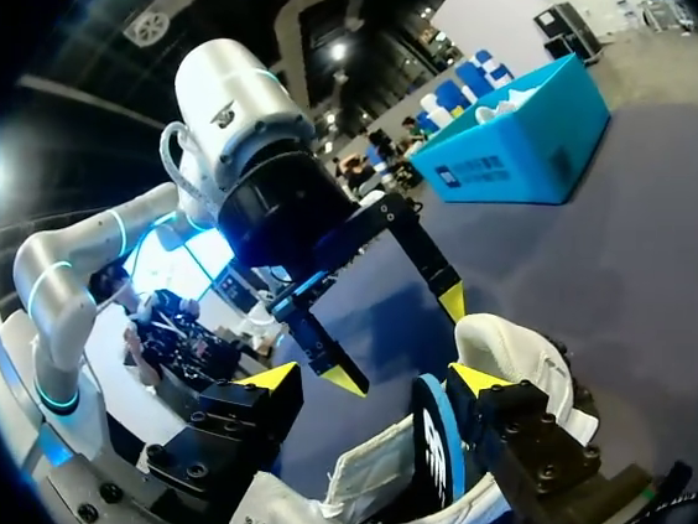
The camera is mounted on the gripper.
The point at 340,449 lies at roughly 26 centimeters from the camera.
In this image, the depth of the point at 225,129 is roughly 16 centimeters.
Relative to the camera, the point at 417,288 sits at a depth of 42 centimeters.
